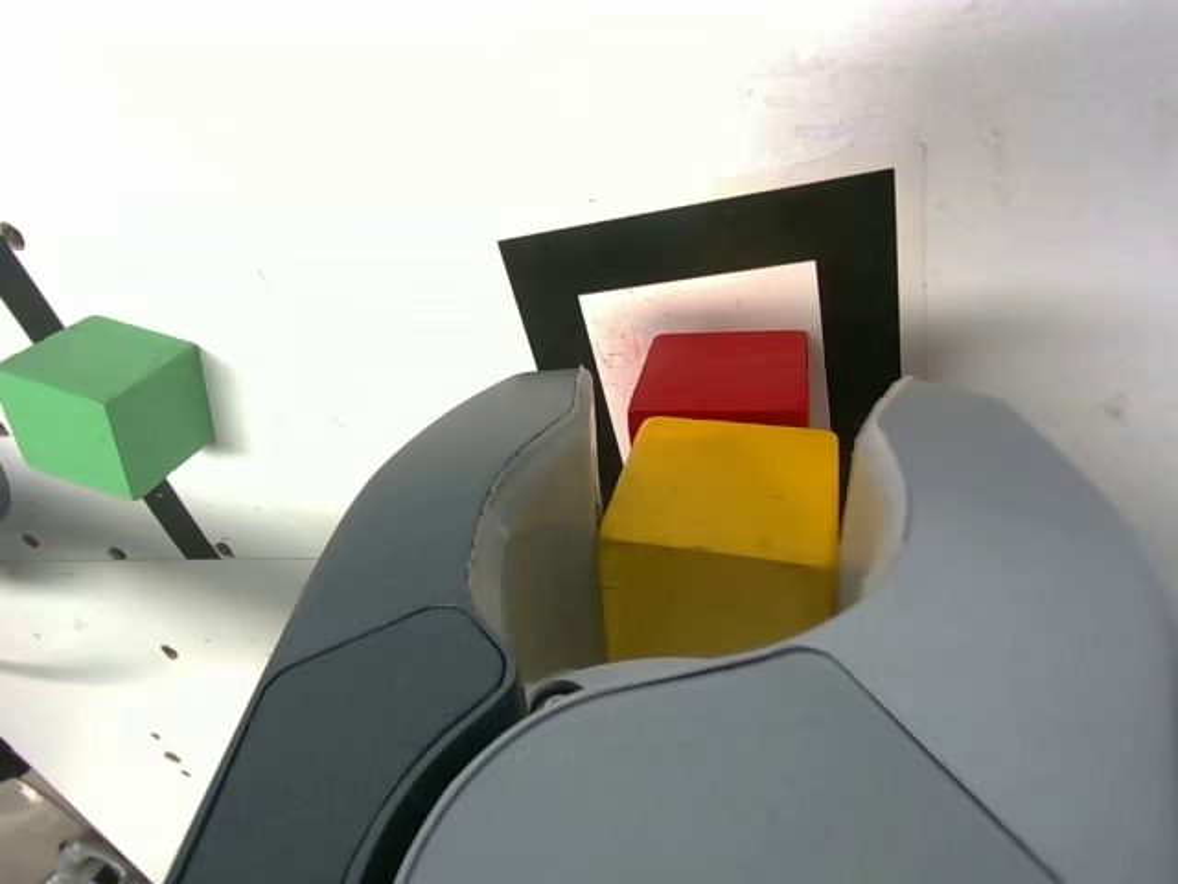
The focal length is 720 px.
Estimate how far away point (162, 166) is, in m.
0.20
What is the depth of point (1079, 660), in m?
0.06
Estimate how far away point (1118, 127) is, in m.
0.14
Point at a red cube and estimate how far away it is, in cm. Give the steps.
Position in the image: (722, 374)
Endpoints: (636, 389), (808, 373)
Size in pixels = √((808 - 636)² + (389 - 373)²) = 173 px
Actual size ≈ 4.0 cm
Distance = focal length × actual size / size in pixels = 720 × 4.0 / 173 = 16.6 cm
